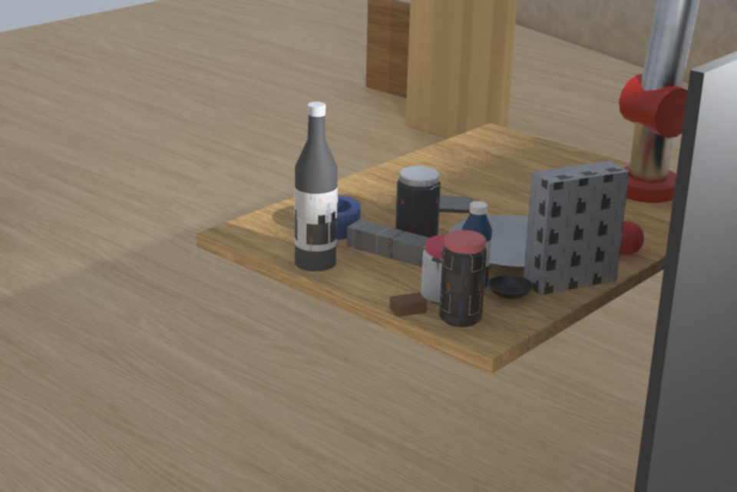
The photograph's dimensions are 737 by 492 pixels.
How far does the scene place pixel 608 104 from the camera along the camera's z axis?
5.692m

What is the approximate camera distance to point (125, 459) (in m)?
3.001

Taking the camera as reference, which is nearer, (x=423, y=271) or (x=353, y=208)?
(x=423, y=271)

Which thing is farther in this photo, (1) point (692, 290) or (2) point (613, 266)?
(2) point (613, 266)

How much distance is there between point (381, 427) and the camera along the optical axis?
10.358 feet

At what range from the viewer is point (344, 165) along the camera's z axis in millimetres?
4877

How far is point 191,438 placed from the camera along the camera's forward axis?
3.091 meters

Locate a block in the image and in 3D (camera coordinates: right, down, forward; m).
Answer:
(408,304), at (0.066, 0.098, 2.086)

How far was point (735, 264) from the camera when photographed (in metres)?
1.833

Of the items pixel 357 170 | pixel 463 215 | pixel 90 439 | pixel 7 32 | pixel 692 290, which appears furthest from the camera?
pixel 7 32

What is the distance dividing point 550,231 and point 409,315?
28.1cm

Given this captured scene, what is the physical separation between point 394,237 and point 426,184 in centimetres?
11.9

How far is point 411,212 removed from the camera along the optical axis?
2.341 m

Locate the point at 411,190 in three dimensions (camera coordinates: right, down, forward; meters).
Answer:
(0.079, -0.104, 2.324)

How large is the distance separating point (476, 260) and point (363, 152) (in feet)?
9.980

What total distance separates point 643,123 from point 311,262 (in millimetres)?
785

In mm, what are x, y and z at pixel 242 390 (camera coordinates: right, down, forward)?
(-335, 382, 3309)

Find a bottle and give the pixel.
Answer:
(315,197)

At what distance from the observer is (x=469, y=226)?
215.5 cm
